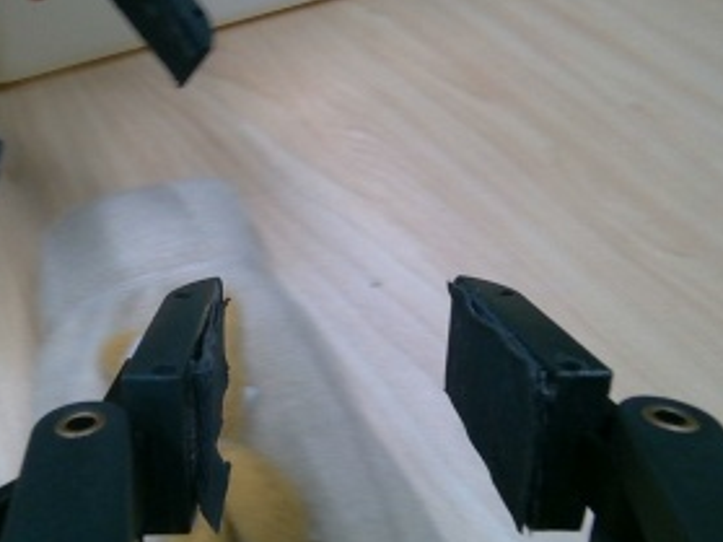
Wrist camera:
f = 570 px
direct distance pixel (1,372)–pixel (123,309) (mm)	69
pixel (123,309) or pixel (475,304) in front	pixel (475,304)
depth at the glove at (130,250) (mm)	173
pixel (244,366)–the glove at (130,250) distance (mm)	54
Distance (pixel (45,411), pixel (76,229)) (mm)	66
est. distance pixel (63,429) to pixel (475,304) (mm)	63
depth of pixel (1,372) (mm)	187
camera-to-pixel (63,429) distance (mm)	61
